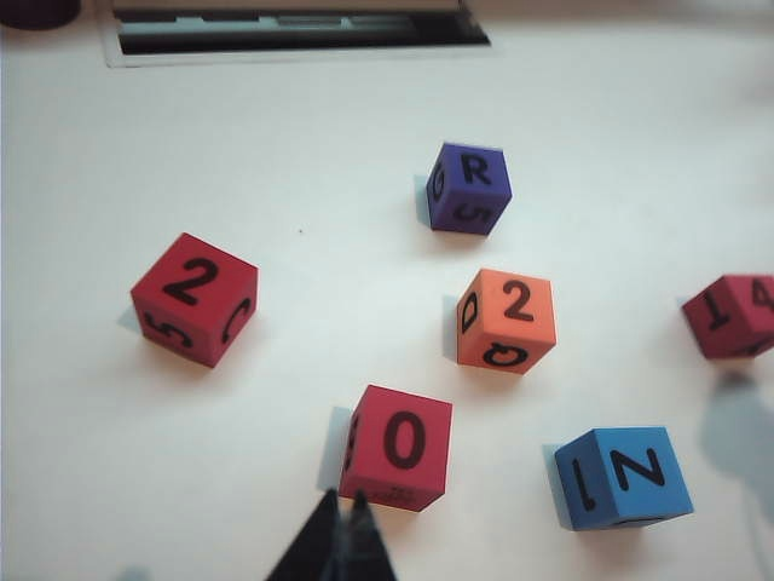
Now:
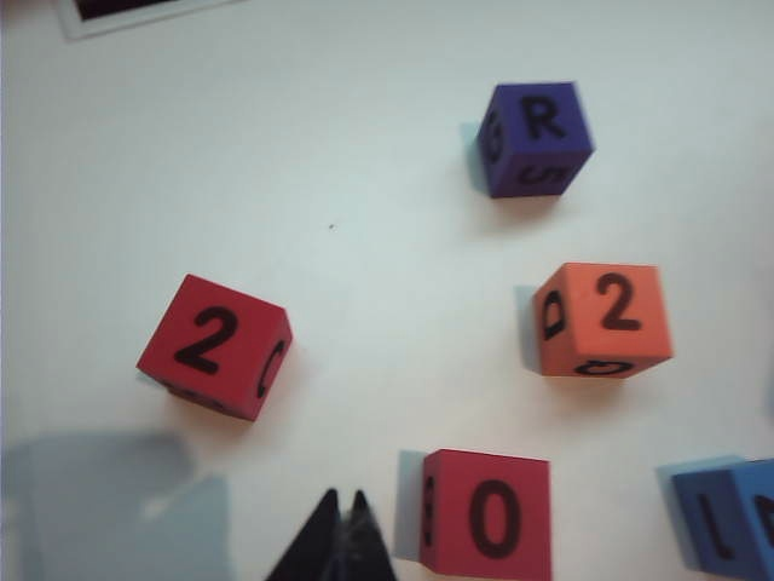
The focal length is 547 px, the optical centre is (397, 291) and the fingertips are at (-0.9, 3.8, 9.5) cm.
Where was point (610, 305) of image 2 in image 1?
[512, 301]
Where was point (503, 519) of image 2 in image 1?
[411, 441]
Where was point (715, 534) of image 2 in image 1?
[583, 491]
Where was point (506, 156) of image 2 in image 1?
[445, 192]
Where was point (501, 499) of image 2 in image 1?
[411, 425]
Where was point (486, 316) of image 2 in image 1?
[418, 314]
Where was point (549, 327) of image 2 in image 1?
[466, 322]
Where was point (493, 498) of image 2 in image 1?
[405, 424]
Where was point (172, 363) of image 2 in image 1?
[160, 293]
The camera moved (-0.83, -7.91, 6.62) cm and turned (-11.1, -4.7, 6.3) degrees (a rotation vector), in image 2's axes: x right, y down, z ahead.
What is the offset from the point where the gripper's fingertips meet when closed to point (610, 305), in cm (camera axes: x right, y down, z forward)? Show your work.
In image 1: (512, 301)
Lens distortion: small
Without the rotation = (512, 301) rotated by (11.1, 4.7, -6.3) degrees = (557, 177)
Shift in y = 177 - 305 = -128 px
Pixels from centre = 177 - 291 = -114 px
Depth = (focal length * move down - pixels from centre * move ahead) / shift = (547 * (-7.91) - (-114) * 6.62) / (-128) = (-4326.77 - (-754.68)) / (-128) = -3572.09 / (-128) = 27.9 cm
Right of the camera = (x - centre x) * depth / focal length = (610 - 397) * 27.9 / 547 = 10.9 cm
Down from the camera = (y - centre y) * depth / focal length = (305 - 291) * 27.9 / 547 = 0.7 cm
From the fingertips = (right, down, depth) - fingertips = (10.9, 0.7, 27.9) - (-0.9, 3.8, 9.5) = (11.8, -3.1, 18.4) cm
Would the fingertips close on that exact spot? no
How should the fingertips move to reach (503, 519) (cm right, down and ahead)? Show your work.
In image 1: (411, 441)
Lens distortion: small
Without the rotation = (411, 441) rotated by (11.1, 4.7, -6.3) degrees = (465, 327)
Shift in y = 327 - 519 = -192 px
Pixels from centre = 327 - 291 = 36 px
Depth = (focal length * move down - pixels from centre * move ahead) / shift = (547 * (-7.91) - 36 * 6.62) / (-192) = (-4326.77 - 238.32) / (-192) = -4565.09 / (-192) = 23.8 cm
Right of the camera = (x - centre x) * depth / focal length = (503 - 397) * 23.8 / 547 = 4.6 cm
Down from the camera = (y - centre y) * depth / focal length = (519 - 291) * 23.8 / 547 = 9.9 cm
From the fingertips = (right, down, depth) - fingertips = (4.6, 9.9, 23.8) - (-0.9, 3.8, 9.5) = (5.5, 6.1, 14.3) cm
Would the fingertips close on that exact spot? no
